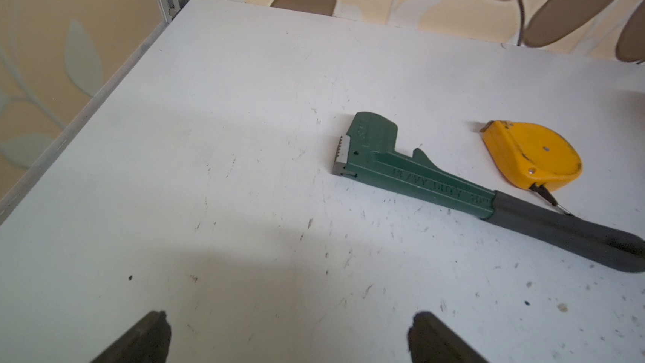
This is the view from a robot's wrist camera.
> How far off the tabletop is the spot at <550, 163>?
Measured up from the tabletop, the spot at <550, 163> is at 20mm.
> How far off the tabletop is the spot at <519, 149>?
Relative to the tabletop, the height of the spot at <519, 149> is 20mm.
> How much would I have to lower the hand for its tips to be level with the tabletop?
The fingertips are 60mm off the tabletop.
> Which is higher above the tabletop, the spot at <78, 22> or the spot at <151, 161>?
Of the spot at <78, 22> and the spot at <151, 161>, the spot at <78, 22> is higher.
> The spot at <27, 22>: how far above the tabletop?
The spot at <27, 22> is 46mm above the tabletop.
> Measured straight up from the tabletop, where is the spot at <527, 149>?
Relative to the tabletop, the height of the spot at <527, 149> is 20mm.
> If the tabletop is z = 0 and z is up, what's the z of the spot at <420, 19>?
The spot at <420, 19> is 0mm above the tabletop.
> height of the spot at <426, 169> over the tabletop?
Relative to the tabletop, the height of the spot at <426, 169> is 18mm.
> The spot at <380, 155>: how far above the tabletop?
Relative to the tabletop, the height of the spot at <380, 155> is 20mm.
